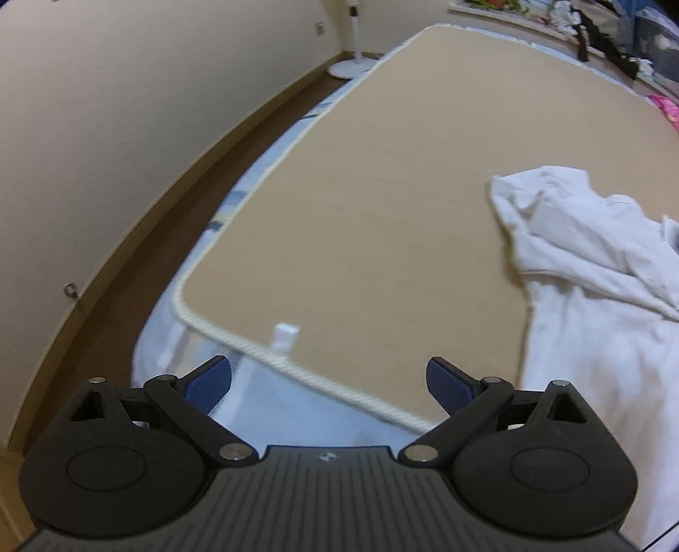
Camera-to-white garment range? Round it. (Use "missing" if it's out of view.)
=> Depth: 25 centimetres.
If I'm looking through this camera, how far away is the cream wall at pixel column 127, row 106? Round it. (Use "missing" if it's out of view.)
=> Around 79 centimetres.
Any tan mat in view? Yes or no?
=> yes
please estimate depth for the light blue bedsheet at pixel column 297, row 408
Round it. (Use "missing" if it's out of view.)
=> Estimated at 25 centimetres.
